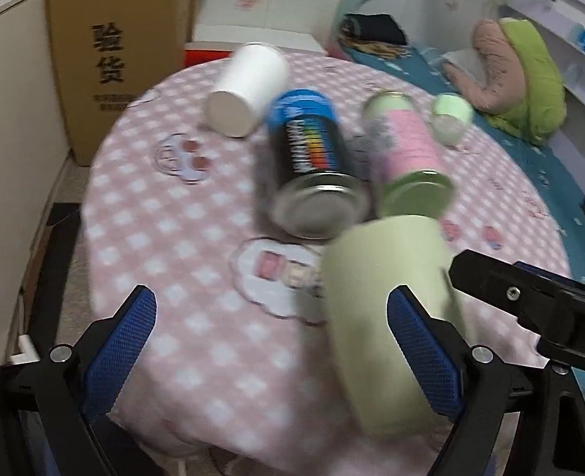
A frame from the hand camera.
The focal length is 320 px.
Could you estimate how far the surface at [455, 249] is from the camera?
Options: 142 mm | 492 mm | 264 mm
264 mm
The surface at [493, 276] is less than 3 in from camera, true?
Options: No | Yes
No
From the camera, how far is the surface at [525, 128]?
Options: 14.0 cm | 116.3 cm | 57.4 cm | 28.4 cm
116.3 cm
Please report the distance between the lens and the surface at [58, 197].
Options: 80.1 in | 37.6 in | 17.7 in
37.6 in
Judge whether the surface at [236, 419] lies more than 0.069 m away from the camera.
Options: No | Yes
Yes
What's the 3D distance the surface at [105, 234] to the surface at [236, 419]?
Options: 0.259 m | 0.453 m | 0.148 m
0.148 m
